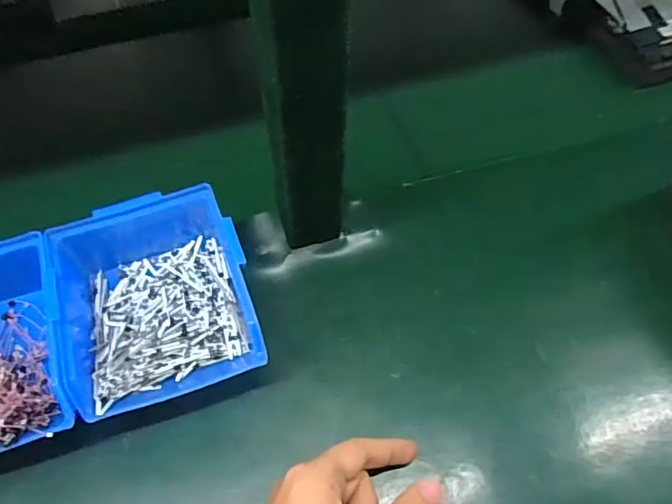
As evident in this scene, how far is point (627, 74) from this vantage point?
540 mm

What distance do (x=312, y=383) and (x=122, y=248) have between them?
0.625 ft

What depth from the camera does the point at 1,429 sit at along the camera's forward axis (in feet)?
1.017

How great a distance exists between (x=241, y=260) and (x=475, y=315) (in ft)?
0.590

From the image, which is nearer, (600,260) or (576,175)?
(600,260)

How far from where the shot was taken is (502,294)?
1.361 ft

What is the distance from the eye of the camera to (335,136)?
13.09 inches

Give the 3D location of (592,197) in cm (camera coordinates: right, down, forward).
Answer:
(20.3, -4.2, 45.2)

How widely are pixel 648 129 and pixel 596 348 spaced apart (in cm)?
21.0

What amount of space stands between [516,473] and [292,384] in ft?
0.503

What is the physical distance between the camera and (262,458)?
0.346 metres

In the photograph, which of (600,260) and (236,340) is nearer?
(236,340)

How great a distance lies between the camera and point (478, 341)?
39.6 centimetres

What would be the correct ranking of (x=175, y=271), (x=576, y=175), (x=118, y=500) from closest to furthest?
(x=118, y=500) → (x=175, y=271) → (x=576, y=175)

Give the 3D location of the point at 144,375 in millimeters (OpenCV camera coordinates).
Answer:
(-130, 84, 350)

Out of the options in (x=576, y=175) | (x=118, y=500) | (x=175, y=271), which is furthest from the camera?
(x=576, y=175)

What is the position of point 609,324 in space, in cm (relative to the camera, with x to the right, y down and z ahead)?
(19.6, 5.4, 40.7)

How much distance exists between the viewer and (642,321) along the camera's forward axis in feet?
1.338

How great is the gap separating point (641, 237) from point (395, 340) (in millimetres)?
205

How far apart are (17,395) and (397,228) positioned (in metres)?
0.301

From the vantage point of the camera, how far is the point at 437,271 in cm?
42.5

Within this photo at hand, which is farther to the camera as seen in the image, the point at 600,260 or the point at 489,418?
the point at 600,260

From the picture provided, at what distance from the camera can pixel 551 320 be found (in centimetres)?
40.7
